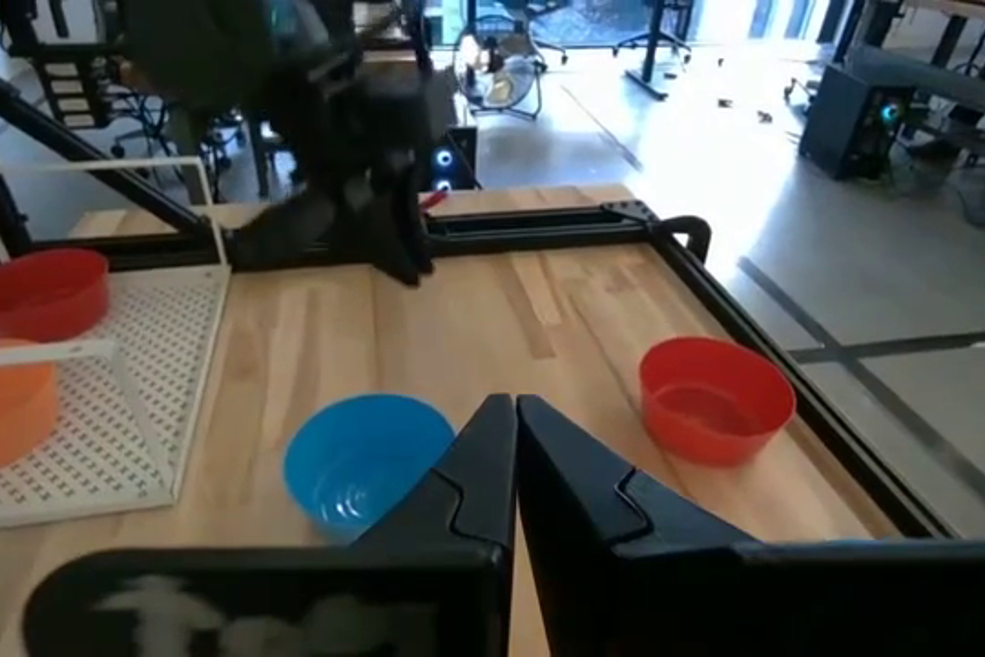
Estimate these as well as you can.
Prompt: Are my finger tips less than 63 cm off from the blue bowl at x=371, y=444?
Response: Yes

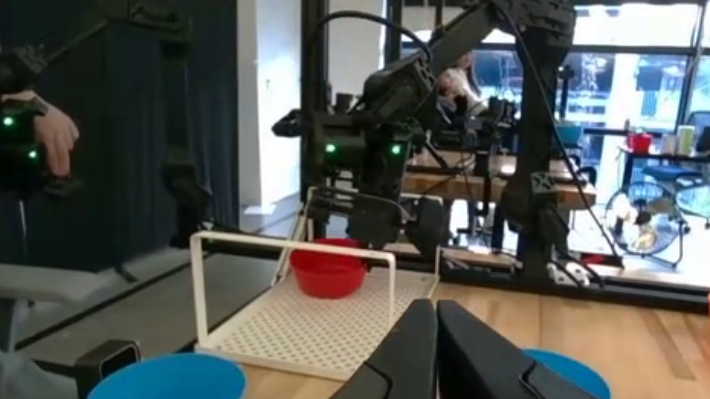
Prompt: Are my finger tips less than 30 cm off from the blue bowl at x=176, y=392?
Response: No

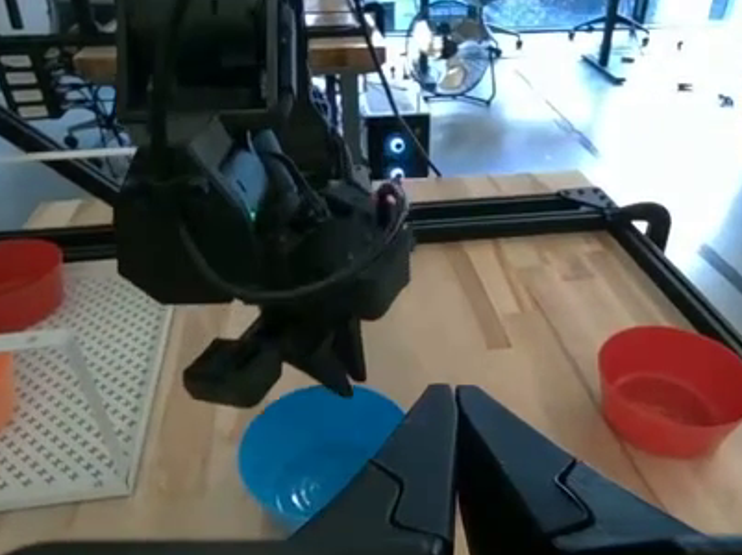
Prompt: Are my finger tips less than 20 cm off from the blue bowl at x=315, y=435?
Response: No

